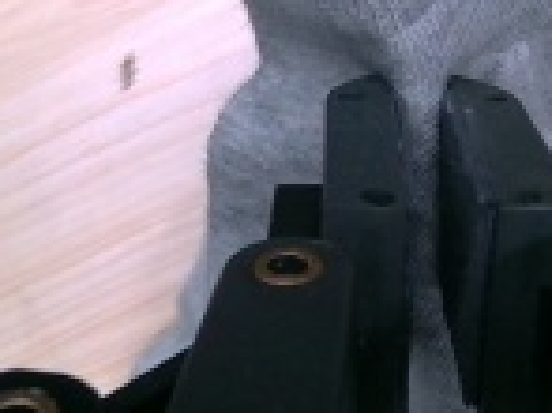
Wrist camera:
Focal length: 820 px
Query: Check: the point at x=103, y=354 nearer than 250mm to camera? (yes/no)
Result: no
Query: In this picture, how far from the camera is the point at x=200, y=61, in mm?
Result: around 350mm
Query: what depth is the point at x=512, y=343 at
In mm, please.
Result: around 86mm
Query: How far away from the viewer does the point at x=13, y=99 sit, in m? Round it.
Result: around 0.37m
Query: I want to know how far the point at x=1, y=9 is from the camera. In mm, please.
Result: around 371mm
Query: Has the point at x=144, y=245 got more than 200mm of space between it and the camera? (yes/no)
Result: yes
